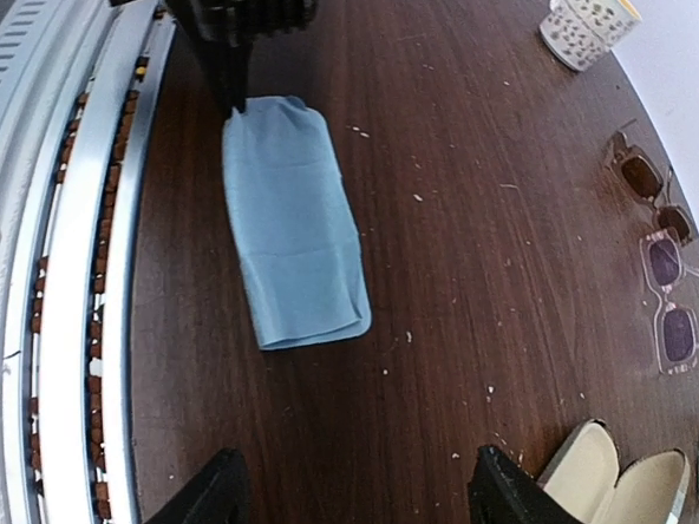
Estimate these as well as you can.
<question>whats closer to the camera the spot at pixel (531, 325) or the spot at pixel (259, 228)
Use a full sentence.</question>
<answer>Comparing how far the spot at pixel (531, 325) and the spot at pixel (259, 228) are from the camera, the nearer is the spot at pixel (259, 228).</answer>
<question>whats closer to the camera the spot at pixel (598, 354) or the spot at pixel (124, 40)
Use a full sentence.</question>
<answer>Comparing how far the spot at pixel (598, 354) and the spot at pixel (124, 40) are from the camera, the nearer is the spot at pixel (124, 40).</answer>
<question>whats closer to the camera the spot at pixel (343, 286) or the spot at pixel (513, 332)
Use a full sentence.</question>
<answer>Comparing how far the spot at pixel (343, 286) and the spot at pixel (513, 332) are from the camera, the nearer is the spot at pixel (343, 286).</answer>
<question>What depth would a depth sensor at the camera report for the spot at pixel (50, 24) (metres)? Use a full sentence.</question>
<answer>Measured from the camera, the spot at pixel (50, 24) is 0.177 metres away.</answer>
